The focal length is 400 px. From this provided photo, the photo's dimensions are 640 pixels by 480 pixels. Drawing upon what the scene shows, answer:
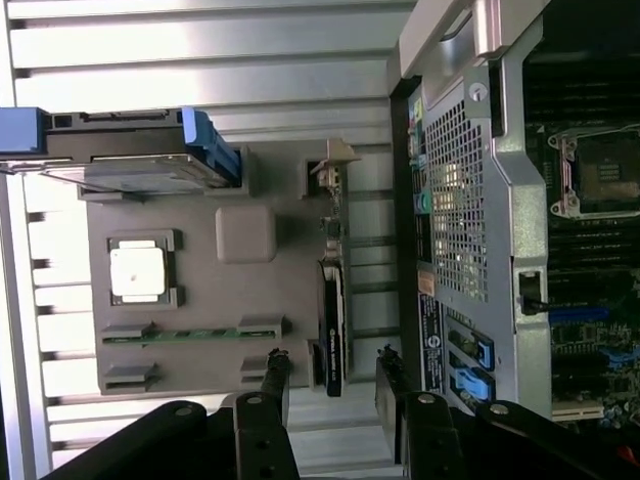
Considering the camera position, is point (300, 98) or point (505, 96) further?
point (300, 98)

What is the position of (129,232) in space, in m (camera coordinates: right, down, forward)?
(-0.154, -0.006, 0.323)

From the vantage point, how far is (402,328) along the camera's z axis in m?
0.335

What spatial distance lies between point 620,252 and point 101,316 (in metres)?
0.436

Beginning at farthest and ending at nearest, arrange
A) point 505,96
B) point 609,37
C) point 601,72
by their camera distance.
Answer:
1. point 601,72
2. point 609,37
3. point 505,96

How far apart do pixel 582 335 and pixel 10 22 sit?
1.791 ft

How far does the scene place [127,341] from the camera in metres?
0.308

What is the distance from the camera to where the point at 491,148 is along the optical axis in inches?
7.64

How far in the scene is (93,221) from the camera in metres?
0.329

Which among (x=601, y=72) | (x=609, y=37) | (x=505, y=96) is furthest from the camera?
(x=601, y=72)

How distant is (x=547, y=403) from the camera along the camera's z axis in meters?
0.182

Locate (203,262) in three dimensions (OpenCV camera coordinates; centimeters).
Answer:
(-9.7, 1.9, 33.4)

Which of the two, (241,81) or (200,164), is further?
(241,81)

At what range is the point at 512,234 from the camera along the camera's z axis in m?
0.179

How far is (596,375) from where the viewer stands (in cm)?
33.8

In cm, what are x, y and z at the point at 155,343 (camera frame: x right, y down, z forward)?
(-12.7, 8.0, 30.8)

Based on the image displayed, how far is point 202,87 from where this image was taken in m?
0.337

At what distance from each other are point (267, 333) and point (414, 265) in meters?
0.131

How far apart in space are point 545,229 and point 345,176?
183 mm

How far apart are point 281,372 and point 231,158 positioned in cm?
17.5

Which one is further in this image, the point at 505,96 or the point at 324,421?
the point at 324,421

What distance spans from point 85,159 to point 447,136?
0.659ft

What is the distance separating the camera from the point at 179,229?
33.2cm
